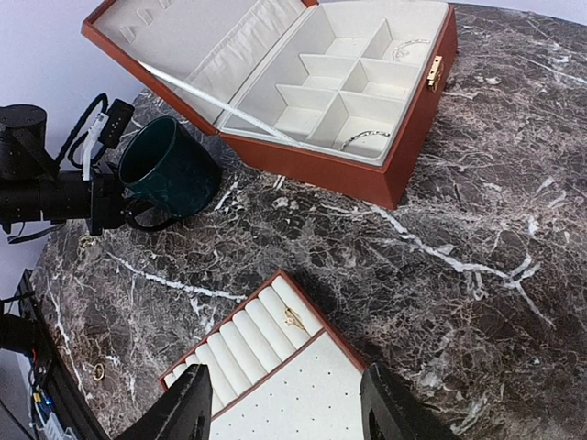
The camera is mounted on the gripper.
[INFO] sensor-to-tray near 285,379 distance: 201 millimeters
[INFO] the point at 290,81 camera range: 343 millimeters
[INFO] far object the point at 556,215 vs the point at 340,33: the point at 340,33
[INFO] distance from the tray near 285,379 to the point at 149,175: 213 millimeters
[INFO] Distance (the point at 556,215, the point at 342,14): 330 millimeters
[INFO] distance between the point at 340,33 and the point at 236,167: 231 millimeters
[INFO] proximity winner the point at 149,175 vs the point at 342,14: the point at 149,175
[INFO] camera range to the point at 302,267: 261 millimeters
